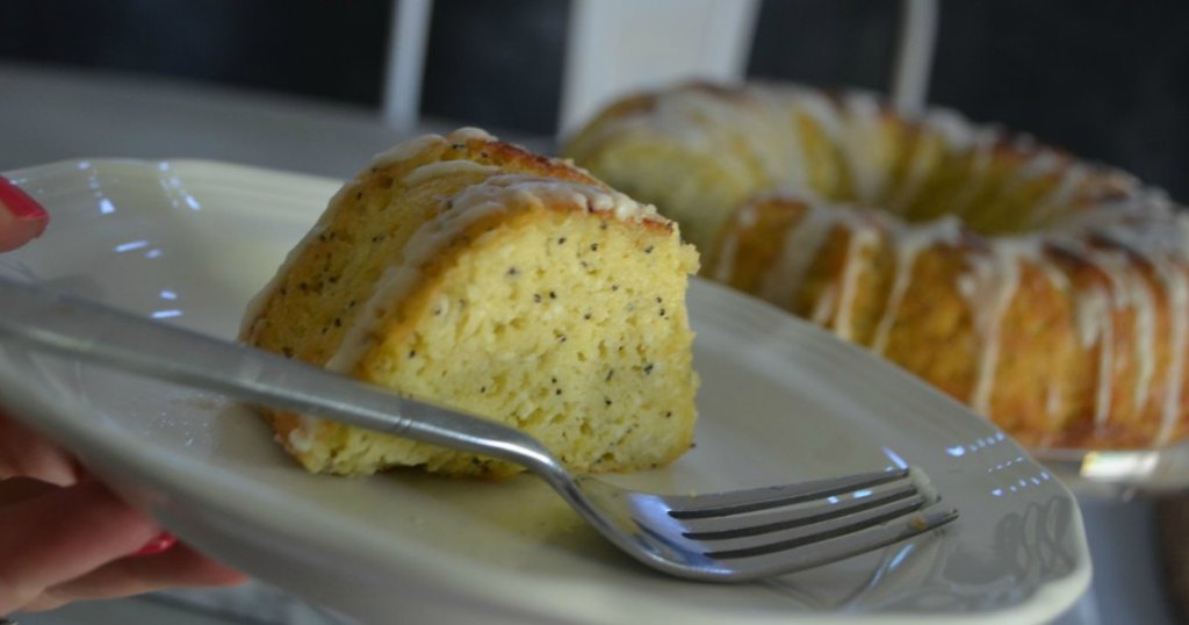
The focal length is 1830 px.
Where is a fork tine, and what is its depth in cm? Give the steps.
Location: (831, 546)
Opposite edges: (707, 557), (957, 516)
Size in the image = sqrt((957 - 707)**2 + (557 - 516)**2) = 253 px
Physical size ~ 4.4 cm
Depth = focal length * physical size / size in the image = 1830 * 4.4 / 253 = 31.8 cm
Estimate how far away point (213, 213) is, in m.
0.414
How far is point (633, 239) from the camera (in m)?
0.354
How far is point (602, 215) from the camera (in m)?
0.347
